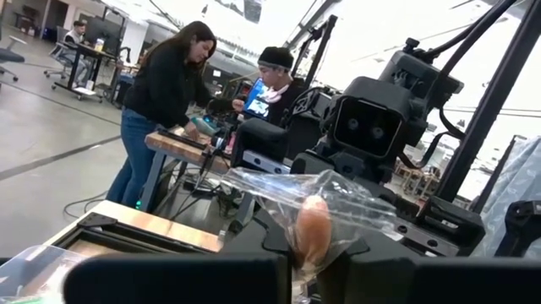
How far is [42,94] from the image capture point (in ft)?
14.012

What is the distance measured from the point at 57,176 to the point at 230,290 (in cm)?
305.3

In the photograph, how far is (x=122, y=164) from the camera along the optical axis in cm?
315.3

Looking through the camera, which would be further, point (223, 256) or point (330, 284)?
point (330, 284)

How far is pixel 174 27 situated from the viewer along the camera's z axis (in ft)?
15.981

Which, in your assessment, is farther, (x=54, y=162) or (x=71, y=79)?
(x=71, y=79)

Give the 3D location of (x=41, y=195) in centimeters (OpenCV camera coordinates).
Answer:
(-178.2, 32.0, 209.4)

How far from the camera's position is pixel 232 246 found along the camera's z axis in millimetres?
62

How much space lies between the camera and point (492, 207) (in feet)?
6.959

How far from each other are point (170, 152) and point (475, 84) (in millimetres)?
3515

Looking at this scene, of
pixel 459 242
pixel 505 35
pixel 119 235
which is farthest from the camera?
pixel 505 35

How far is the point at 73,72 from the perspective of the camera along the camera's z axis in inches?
192.33

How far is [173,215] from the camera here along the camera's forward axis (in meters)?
2.287

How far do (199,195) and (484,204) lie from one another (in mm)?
2542

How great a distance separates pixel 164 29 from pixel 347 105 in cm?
555.6

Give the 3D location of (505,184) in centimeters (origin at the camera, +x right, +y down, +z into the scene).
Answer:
(182.3, 23.7, 211.0)

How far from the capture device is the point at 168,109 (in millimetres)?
1681

